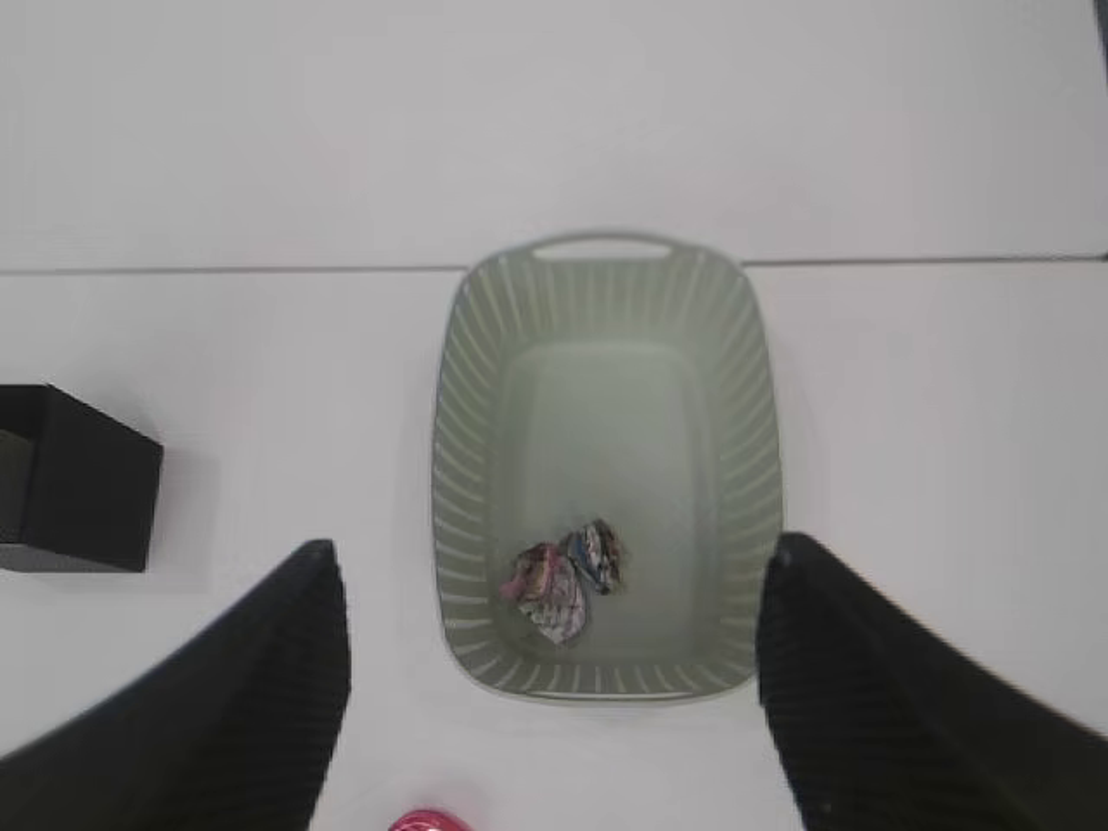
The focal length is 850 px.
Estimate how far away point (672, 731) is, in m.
0.448
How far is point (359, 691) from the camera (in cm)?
46.1
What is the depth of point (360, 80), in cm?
59.2
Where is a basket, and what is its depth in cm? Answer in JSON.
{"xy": [476, 433], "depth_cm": 46.0}
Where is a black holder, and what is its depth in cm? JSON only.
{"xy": [70, 478], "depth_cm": 42.2}
